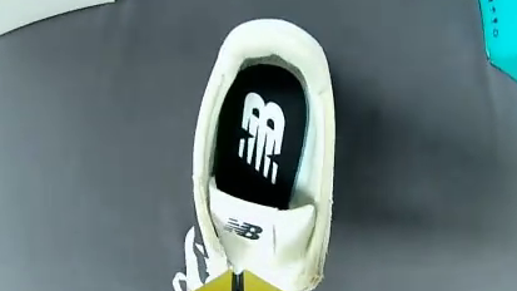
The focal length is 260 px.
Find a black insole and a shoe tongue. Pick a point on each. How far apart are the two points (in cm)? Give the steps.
Black insole: pixel (263, 111), depth ≈ 17.2 cm
Shoe tongue: pixel (261, 236), depth ≈ 12.4 cm
Offset in the image plane ≈ 7.2 cm
Depth offset = 17.2 − 12.4 = 4.8 cm
Straight-line distance = √(offset in the image plane² + depth offset²) = √(7.2² + 4.8²) = 8.7 cm
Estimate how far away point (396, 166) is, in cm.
20.6
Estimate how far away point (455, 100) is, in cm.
18.5
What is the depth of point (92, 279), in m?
0.27
